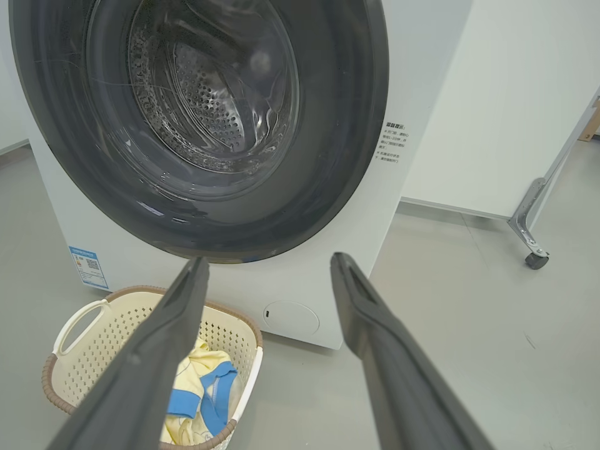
- Figure out whether the surface at column 577, row 278 or the surface at column 79, row 239 is nearer the camera.
A) the surface at column 79, row 239 B) the surface at column 577, row 278
- A
- Which is closer to where the photo was taken from, the surface at column 492, row 312 or the surface at column 334, row 99?
A) the surface at column 334, row 99 B) the surface at column 492, row 312
- A
- What's the camera depth reading for the surface at column 299, row 237?
A) 423 millimeters B) 294 millimeters C) 204 millimeters
- A
- So how far is the surface at column 515, row 162 from the surface at column 79, row 239?
A) 1201 millimeters B) 2418 millimeters
- A
